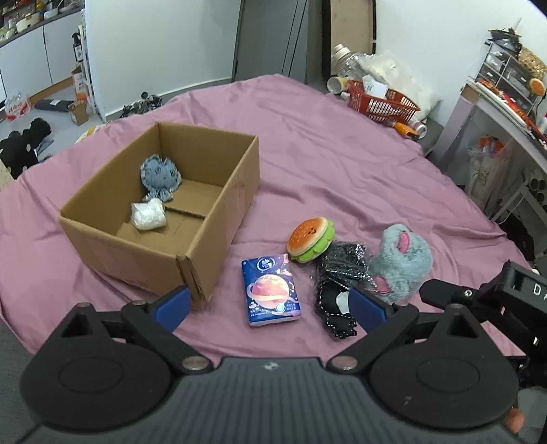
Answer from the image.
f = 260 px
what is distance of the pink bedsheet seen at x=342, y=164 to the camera Around 0.432 m.
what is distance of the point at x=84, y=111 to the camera Around 1.123 m.
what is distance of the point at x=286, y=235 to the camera Around 0.318 m.
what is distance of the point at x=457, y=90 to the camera Around 0.666 m.
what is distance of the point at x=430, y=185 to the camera Around 0.437 m.
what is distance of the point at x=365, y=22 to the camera Around 0.724 m.
